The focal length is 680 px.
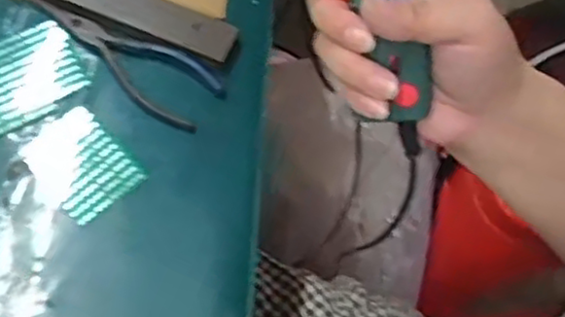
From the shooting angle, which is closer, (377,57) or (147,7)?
(377,57)

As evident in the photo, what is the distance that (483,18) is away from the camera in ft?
1.076

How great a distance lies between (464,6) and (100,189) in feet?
0.808

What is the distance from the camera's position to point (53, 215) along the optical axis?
425mm

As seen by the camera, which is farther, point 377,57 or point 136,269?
point 136,269

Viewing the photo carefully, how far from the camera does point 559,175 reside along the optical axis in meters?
0.390

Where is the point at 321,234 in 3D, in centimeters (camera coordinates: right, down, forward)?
(4.7, 9.5, 87.7)

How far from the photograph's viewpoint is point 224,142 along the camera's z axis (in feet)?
1.499

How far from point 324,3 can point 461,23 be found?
6.5cm

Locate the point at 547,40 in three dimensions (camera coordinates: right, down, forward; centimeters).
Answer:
(32.2, -14.6, 88.2)

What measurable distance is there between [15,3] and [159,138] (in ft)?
0.502

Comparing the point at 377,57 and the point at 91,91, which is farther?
the point at 91,91

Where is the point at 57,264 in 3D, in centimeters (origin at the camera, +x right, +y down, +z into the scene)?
(-13.9, 6.6, 41.3)

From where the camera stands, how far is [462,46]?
328 mm

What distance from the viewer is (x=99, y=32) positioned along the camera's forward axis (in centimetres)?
47.1

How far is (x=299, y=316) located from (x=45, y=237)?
8.74 inches

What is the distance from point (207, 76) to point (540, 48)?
56.0cm

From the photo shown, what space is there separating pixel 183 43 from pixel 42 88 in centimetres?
10.3

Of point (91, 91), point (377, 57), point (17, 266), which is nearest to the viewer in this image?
point (377, 57)

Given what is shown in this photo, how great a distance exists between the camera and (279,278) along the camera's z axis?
1.888 feet

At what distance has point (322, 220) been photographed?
34.37 inches

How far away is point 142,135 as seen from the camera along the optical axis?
0.453 m

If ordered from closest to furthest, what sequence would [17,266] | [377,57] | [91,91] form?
1. [377,57]
2. [17,266]
3. [91,91]
